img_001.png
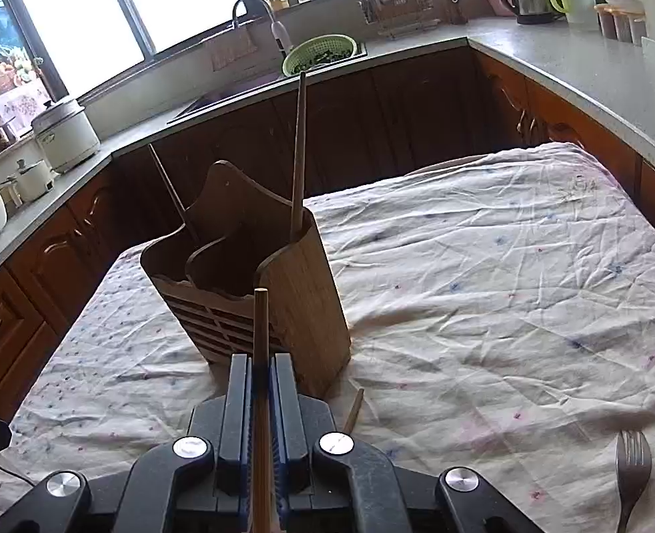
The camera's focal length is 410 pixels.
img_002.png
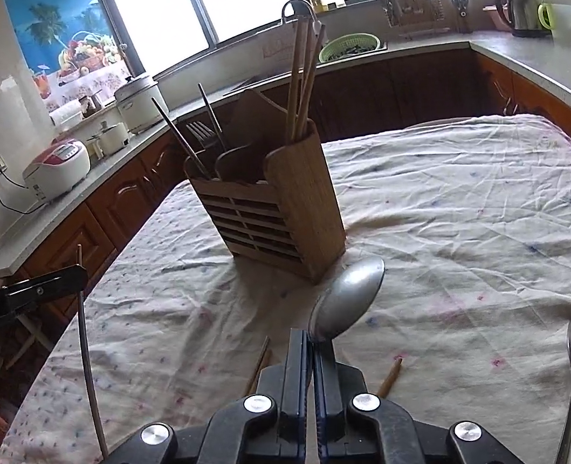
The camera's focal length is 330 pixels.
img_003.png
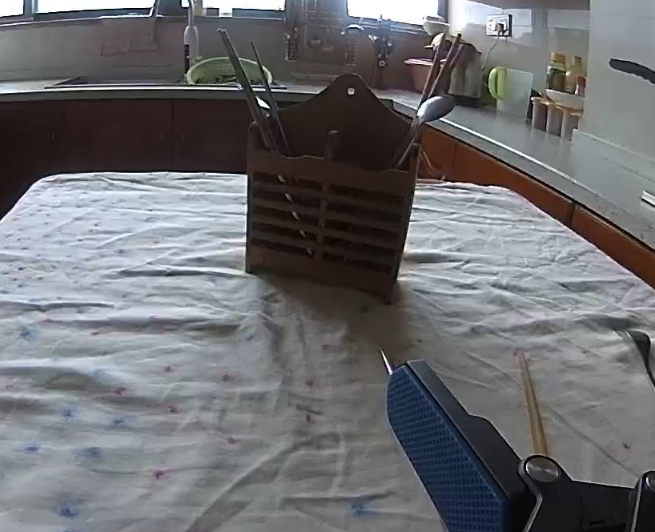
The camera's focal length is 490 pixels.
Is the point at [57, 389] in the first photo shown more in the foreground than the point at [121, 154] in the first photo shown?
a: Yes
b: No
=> a
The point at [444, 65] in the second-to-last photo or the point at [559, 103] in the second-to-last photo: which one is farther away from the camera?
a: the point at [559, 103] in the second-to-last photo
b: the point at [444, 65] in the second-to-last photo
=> b
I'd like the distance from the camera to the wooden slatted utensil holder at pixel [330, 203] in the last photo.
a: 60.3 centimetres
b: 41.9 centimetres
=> b
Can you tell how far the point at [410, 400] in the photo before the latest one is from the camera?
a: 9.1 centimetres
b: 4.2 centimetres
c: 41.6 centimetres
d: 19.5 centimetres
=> d
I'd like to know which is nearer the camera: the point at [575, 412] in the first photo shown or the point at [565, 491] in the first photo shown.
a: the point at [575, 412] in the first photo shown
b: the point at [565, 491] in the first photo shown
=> b
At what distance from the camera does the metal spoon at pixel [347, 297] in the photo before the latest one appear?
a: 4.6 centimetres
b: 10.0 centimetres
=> b
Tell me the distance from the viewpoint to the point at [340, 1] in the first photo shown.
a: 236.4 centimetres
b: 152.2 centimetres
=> b
